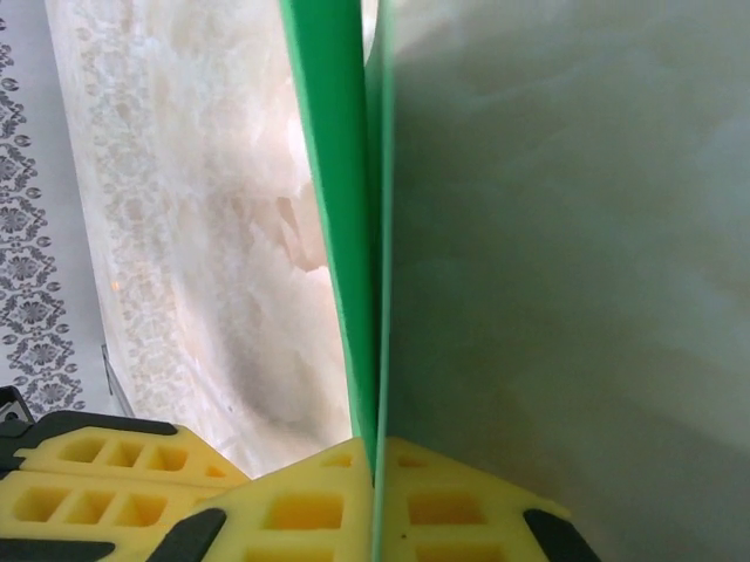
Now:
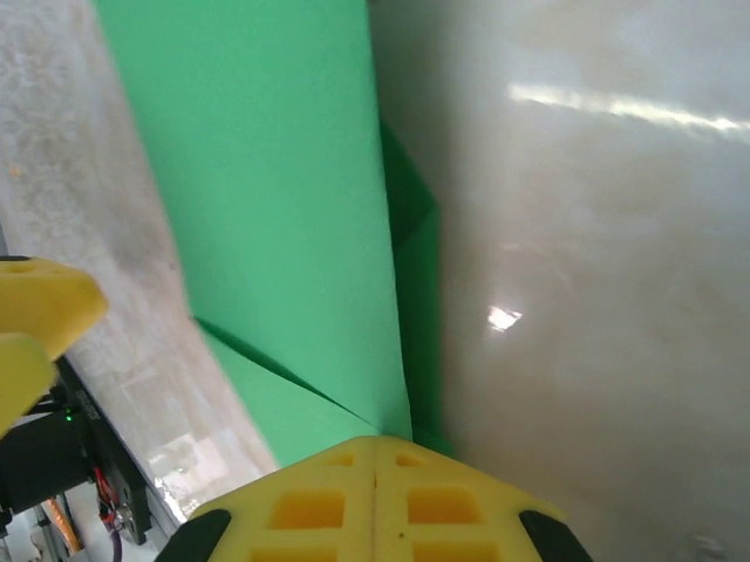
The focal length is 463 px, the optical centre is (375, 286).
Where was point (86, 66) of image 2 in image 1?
[170, 239]
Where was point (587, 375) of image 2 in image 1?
out of view
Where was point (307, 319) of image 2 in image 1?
hidden
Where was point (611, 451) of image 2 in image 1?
out of view
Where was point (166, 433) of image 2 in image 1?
hidden
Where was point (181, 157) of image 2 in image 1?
[235, 335]
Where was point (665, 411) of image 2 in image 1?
out of view
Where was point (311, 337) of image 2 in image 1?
hidden
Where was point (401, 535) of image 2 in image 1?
on the gripper
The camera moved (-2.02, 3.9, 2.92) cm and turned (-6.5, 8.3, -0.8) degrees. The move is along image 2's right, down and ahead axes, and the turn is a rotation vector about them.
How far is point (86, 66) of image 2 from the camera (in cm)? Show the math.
Match in image 1: (170, 239)
Lens distortion: small
Corrected for the turn = (170, 239) rotated by (6.5, -8.3, 0.8) degrees = (80, 175)
Disparity in y = 175 - 66 = 109 px
Pixels from centre = 175 - 286 = -111 px
Depth = (focal length * move down - pixels from centre * move ahead) / disparity = (463 * 3.9 - (-111) * 2.92) / 109 = (1805.7 - (-324.12)) / 109 = 2129.82 / 109 = 19.5 cm
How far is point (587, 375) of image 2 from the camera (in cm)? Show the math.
Match in image 1: out of view, so can't triangulate
Depth by eye ≈ 7.0 cm
